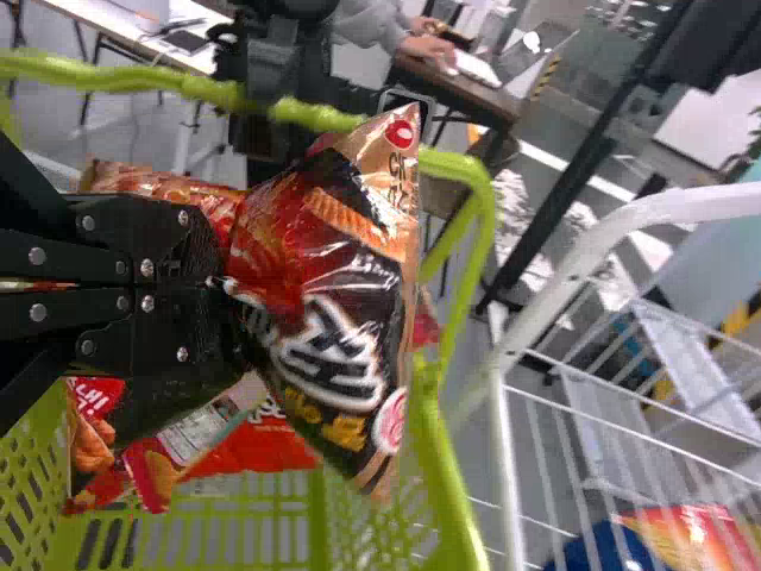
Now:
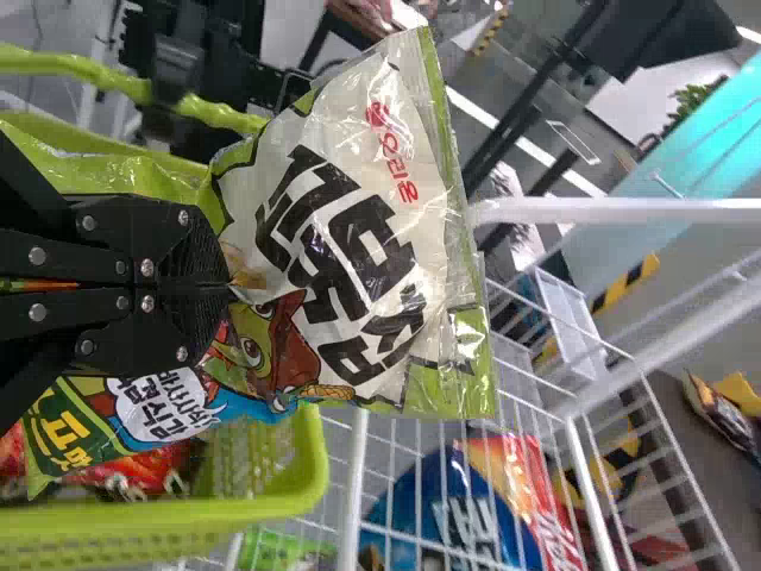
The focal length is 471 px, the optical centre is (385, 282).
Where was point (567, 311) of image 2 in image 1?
[681, 351]
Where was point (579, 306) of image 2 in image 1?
[693, 344]
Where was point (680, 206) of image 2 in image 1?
out of view
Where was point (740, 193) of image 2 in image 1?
out of view
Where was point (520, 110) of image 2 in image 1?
[595, 140]
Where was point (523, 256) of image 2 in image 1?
[612, 294]
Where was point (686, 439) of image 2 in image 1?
out of view
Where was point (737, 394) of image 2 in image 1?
out of view
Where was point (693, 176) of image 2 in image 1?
out of view
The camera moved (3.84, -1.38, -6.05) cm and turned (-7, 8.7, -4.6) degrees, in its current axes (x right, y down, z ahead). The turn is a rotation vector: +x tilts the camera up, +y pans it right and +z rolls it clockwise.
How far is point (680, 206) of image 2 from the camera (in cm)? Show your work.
Same point in image 1: out of view, so can't triangulate
Depth ≈ 33.8 cm
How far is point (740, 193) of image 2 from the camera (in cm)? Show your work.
Same point in image 1: out of view, so can't triangulate
Depth ≈ 155.0 cm
